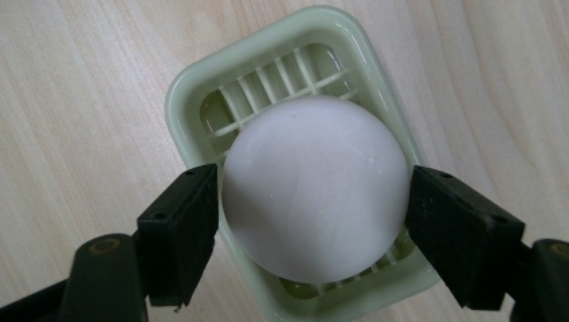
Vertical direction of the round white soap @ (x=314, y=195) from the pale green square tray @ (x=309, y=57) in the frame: down
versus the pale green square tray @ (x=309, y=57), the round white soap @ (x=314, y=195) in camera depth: closer
